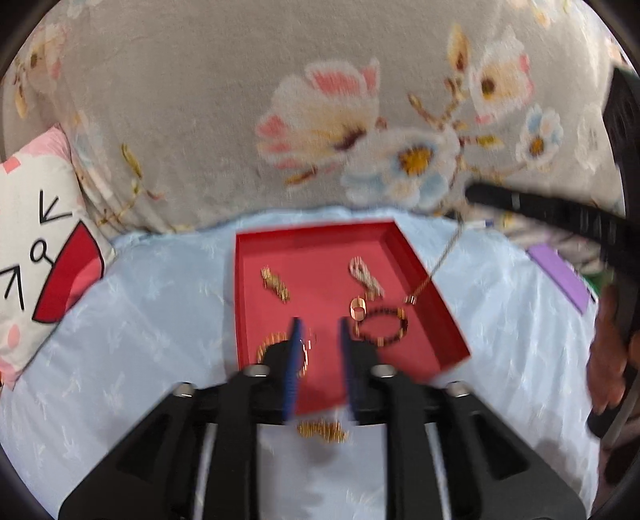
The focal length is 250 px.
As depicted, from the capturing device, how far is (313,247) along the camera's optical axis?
15.03 inches

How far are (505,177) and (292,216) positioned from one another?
18.40 inches

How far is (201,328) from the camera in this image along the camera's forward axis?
275mm

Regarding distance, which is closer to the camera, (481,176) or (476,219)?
(481,176)

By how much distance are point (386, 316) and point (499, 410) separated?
0.691ft

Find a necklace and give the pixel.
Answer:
(436, 264)

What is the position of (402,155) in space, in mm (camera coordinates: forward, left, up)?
(370, -138, 175)

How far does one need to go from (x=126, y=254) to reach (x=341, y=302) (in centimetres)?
38.2

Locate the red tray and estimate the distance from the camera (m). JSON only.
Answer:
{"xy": [448, 320], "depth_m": 0.265}

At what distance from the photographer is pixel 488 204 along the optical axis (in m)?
0.124

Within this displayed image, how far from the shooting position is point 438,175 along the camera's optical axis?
40.9cm

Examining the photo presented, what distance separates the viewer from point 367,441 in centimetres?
19.6

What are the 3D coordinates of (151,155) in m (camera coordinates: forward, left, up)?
(0.296, 0.267, 0.164)

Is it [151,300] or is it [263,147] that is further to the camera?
[263,147]

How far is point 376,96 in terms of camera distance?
28.7cm

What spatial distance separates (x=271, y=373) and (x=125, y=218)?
48.2 centimetres

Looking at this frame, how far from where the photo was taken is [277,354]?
0.300ft

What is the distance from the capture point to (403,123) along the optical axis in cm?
32.3

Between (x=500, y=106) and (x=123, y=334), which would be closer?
(x=123, y=334)
